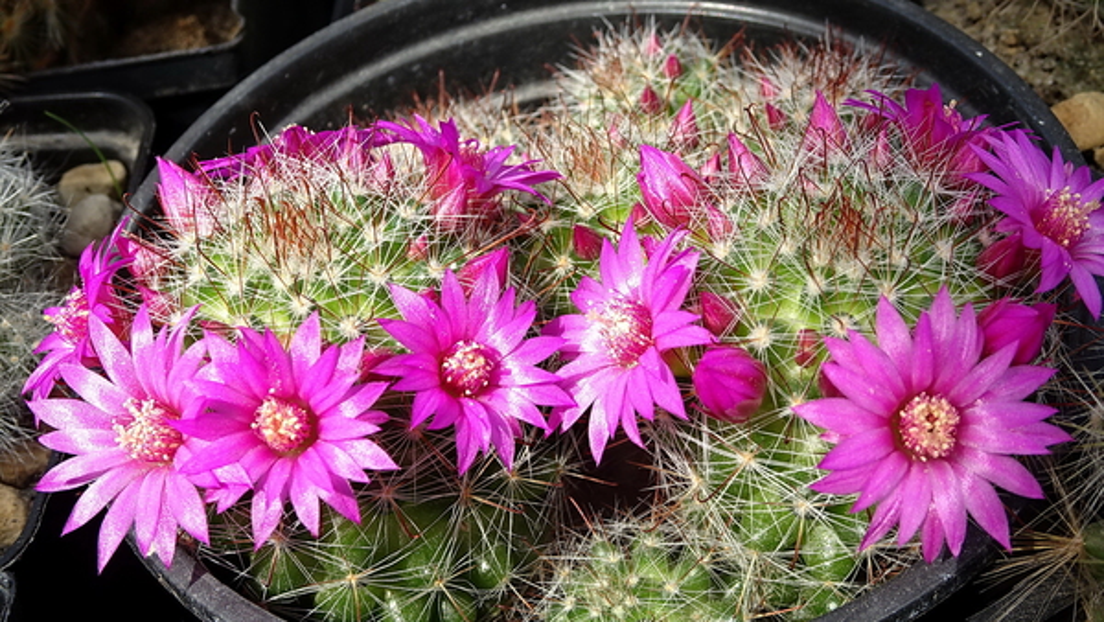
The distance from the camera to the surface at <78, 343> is 156 mm.
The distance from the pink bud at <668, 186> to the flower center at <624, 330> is 22 mm.
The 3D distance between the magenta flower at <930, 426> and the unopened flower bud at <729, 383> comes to 20 mm.
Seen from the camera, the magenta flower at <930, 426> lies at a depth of 136 mm.
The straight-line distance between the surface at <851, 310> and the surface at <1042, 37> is 109 mm.
